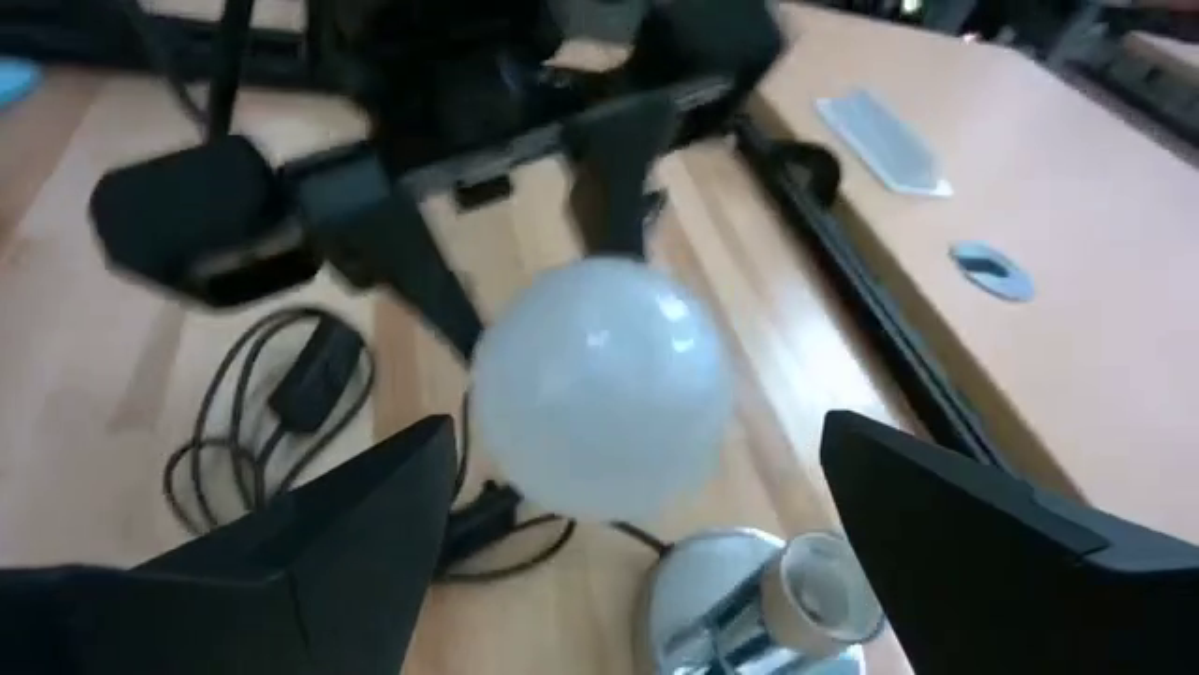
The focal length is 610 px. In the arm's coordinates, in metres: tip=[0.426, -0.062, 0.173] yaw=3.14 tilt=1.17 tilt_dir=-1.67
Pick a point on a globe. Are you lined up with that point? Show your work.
Globe: pixel (600, 383)
Spot straight below the gripper: below the picture
Error right in the picture ≈ -0.009 m
Error up in the picture ≈ 0.018 m
Picture right, in the arm's axes = (cos(yaw), sin(yaw)) = (cos(3.14), sin(3.14)) = (-1.000, 0.002)
Picture up, in the arm's axes = (-sin(yaw), cos(yaw)) = (-0.002, -1.000)
Move = error right · picture right + error up · picture up = -0.009 · (-1.000, 0.002) + 0.018 · (-0.002, -1.000) = (0.009, -0.018) m
New position = tip + move = (0.426, -0.062) + (0.009, -0.018) = (0.435, -0.080) m
Length of the move = √(0.009² + (-0.018)²) = 0.02012 m
Lined up (within 0.02 m)? 0.02012 ≥ 0.02, so no
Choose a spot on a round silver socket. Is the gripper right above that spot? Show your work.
Round silver socket: pixel (750, 591)
Spot straight below the gripper: below the picture
Error right in the picture ≈ 0.078 m
Error up in the picture ≈ 0.033 m
Picture right, in the arm's axes = (cos(yaw), sin(yaw)) = (cos(3.14), sin(3.14)) = (-1.000, 0.002)
Picture up, in the arm's axes = (-sin(yaw), cos(yaw)) = (-0.002, -1.000)
Move = error right · picture right + error up · picture up = 0.078 · (-1.000, 0.002) + 0.033 · (-0.002, -1.000) = (-0.078, -0.033) m
New position = tip + move = (0.426, -0.062) + (-0.078, -0.033) = (0.348, -0.095) m
Length of the move = √((-0.078)² + (-0.033)²) = 0.085 m
Lined up (within 0.02 m)? 0.085 ≥ 0.02, so no
